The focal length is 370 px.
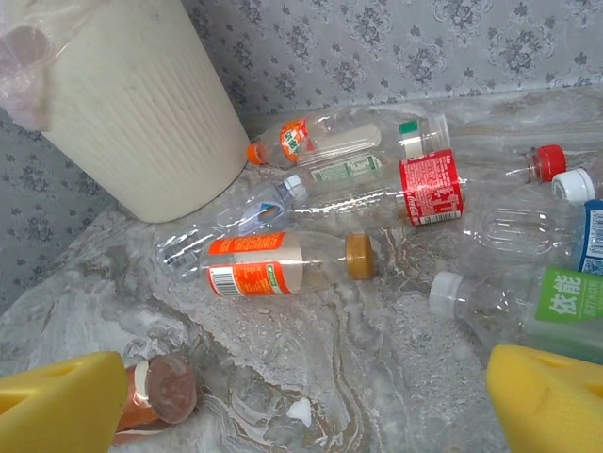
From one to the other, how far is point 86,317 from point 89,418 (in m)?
0.451

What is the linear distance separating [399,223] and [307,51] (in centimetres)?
33.4

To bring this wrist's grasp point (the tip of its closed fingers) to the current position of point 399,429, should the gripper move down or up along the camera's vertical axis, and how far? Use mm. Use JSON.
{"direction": "down", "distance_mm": 100}

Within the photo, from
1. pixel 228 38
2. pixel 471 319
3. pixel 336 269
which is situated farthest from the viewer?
pixel 228 38

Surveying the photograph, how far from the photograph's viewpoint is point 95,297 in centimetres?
48.3

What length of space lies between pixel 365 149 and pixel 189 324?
0.861 ft

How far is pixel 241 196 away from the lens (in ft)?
1.665

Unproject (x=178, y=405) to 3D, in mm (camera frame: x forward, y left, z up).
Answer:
(287, 98, -140)

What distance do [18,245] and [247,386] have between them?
527 millimetres

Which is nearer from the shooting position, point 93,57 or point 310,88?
point 93,57

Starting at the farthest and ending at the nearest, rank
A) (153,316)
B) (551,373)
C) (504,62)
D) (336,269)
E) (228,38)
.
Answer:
1. (228,38)
2. (504,62)
3. (153,316)
4. (336,269)
5. (551,373)

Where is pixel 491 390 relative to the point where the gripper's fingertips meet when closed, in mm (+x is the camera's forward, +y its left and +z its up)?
(0, -47, -6)

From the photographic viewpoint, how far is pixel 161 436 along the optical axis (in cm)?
30.8

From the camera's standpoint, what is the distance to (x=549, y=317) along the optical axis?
0.203 meters

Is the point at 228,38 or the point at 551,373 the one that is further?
the point at 228,38

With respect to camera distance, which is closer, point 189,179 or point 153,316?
point 153,316

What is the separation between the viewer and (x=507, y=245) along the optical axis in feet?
0.789

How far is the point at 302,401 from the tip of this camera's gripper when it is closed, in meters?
0.214

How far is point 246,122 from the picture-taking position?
27.28 inches

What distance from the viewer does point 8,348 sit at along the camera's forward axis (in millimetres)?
482

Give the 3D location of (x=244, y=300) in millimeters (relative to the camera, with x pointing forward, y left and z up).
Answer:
(377, 60, -75)

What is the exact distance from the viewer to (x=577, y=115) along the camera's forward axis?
36.8 centimetres

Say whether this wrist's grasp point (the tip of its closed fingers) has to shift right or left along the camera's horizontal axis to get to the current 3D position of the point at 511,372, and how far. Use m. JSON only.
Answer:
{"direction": "right", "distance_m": 0.047}

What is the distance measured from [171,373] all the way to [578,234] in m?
0.305

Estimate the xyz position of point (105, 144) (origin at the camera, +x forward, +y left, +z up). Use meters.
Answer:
(0.425, 0.230, 0.095)

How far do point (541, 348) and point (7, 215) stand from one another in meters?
0.727

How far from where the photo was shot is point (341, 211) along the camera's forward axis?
0.402 meters
